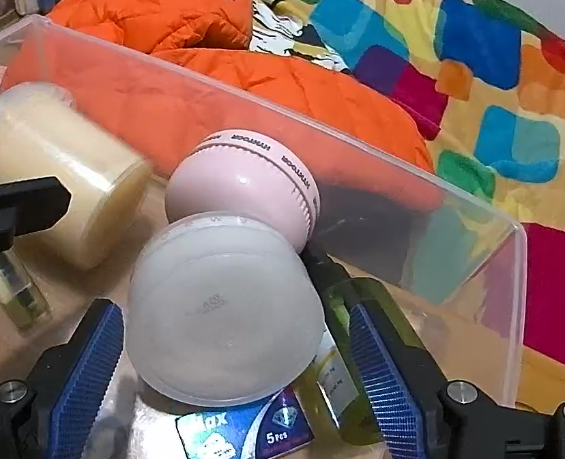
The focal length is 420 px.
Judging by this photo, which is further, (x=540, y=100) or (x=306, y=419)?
(x=540, y=100)

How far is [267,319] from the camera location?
0.130 m

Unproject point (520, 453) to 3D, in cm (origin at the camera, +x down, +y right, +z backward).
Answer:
(4.6, 4.9, -6.7)

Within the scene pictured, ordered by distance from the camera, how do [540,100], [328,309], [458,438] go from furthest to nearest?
[540,100] > [328,309] > [458,438]

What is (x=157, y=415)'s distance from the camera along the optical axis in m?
0.151

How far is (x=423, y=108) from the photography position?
55.4 centimetres

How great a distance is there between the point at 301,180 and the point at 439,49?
21.94 inches

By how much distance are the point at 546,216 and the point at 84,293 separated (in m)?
0.485

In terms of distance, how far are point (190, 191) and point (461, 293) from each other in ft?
0.407

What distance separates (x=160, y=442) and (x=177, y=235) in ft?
0.275

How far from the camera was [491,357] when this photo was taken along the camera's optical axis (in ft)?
0.404

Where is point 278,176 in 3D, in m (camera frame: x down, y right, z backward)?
(-0.019, -0.001, -0.154)

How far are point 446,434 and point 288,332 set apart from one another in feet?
0.224

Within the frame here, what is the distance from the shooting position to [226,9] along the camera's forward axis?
32.6cm

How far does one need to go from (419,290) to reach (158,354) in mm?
126

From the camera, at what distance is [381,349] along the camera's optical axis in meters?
0.096

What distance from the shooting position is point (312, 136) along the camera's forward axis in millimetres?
162

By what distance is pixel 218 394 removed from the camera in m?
0.138

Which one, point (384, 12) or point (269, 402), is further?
point (384, 12)

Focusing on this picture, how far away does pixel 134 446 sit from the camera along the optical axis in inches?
5.56

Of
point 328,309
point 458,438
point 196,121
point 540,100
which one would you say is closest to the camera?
point 458,438

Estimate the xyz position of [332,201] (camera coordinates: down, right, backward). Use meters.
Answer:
(-0.012, 0.021, -0.178)

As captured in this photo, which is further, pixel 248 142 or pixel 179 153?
pixel 179 153
